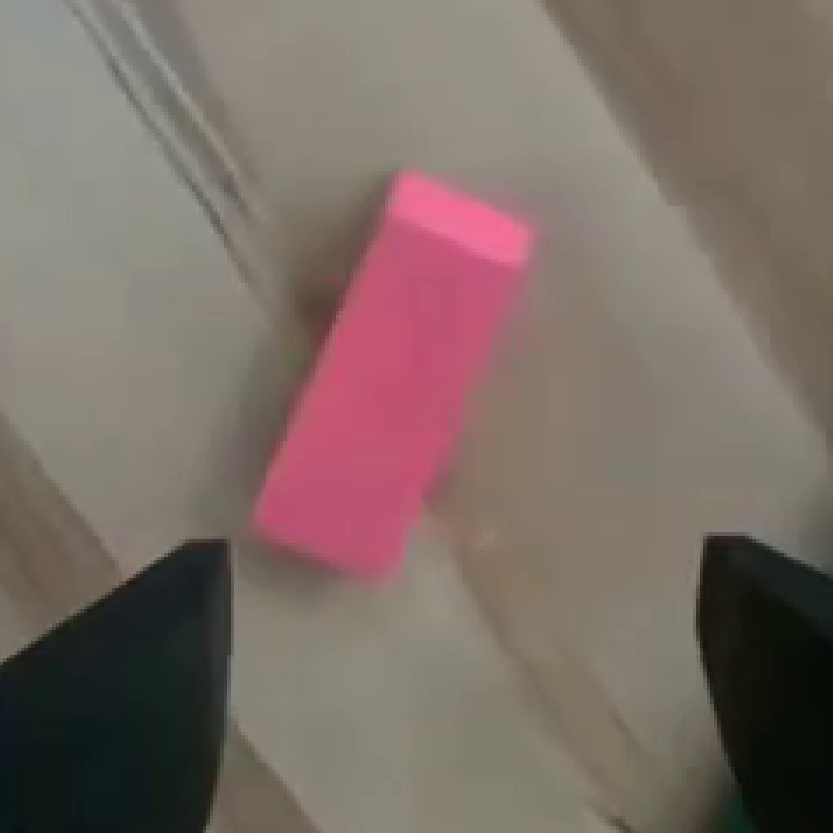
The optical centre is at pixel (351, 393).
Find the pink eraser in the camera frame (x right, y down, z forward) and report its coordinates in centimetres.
0.0, 0.7, 15.1
